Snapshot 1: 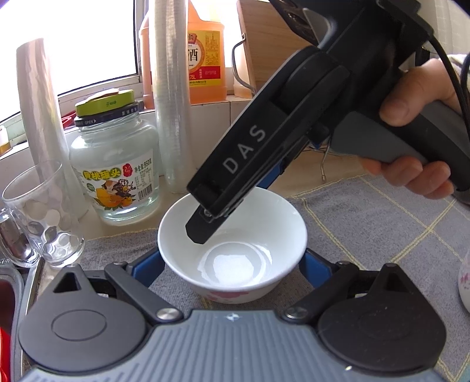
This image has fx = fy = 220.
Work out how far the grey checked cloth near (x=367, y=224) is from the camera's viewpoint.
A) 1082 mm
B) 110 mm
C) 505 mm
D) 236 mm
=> D
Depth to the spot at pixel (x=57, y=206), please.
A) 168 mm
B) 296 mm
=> A
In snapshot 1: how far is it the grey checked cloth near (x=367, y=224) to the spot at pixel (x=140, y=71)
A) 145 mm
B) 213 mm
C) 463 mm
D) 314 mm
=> C
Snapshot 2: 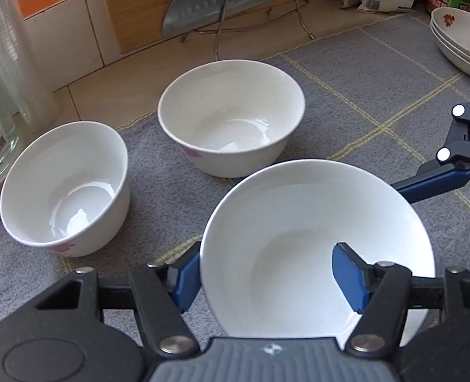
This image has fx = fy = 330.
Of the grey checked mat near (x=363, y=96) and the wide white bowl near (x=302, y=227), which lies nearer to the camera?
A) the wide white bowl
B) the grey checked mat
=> A
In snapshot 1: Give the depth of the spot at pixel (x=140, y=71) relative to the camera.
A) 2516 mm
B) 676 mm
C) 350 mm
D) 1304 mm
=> C
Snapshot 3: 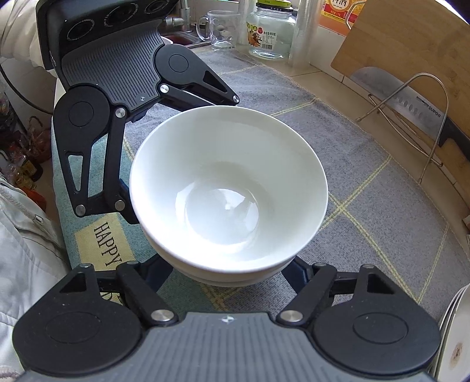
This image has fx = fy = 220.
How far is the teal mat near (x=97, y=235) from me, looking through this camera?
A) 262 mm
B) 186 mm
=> B
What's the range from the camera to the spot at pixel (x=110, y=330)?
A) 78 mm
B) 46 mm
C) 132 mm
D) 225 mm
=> B
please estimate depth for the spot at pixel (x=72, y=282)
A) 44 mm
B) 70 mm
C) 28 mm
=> B
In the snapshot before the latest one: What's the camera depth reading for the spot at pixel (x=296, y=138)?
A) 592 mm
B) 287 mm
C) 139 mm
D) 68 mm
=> B
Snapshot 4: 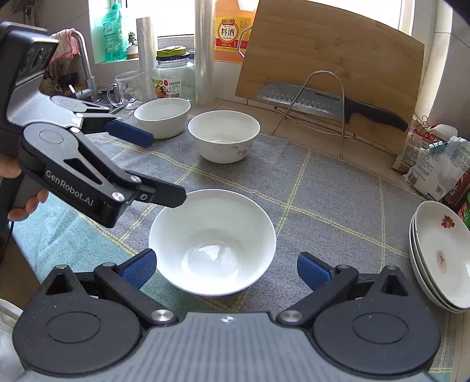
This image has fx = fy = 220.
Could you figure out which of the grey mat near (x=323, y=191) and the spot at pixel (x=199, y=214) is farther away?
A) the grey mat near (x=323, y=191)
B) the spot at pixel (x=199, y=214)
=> A
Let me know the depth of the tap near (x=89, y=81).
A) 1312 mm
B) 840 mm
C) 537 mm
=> C
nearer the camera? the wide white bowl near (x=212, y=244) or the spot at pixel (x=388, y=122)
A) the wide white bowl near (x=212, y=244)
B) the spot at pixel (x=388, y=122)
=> A
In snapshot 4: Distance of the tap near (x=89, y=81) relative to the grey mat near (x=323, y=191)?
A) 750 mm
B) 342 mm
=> A
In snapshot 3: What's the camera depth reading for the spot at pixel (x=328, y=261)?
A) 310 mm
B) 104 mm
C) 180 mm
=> C
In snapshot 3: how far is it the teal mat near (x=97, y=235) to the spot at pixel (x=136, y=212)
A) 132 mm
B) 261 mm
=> A
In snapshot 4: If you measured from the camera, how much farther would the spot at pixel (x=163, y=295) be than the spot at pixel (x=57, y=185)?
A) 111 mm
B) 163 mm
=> A
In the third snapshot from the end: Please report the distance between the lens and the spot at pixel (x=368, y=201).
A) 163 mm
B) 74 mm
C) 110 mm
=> A
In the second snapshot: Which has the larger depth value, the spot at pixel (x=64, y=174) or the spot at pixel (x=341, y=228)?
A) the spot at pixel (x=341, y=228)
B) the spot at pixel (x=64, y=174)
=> B
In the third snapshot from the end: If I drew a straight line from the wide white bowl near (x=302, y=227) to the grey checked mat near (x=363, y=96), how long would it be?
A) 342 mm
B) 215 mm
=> B
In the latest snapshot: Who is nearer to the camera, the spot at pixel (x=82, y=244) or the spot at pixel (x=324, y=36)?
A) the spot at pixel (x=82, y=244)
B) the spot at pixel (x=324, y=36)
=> A
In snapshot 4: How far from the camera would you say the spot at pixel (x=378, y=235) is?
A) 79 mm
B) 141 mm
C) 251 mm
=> C
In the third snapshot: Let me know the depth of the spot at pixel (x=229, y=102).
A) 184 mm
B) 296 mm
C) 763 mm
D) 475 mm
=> A
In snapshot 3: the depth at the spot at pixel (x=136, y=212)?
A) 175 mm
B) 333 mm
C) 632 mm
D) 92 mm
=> D
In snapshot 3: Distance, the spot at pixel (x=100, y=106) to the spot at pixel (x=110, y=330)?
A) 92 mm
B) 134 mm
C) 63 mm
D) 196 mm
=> B
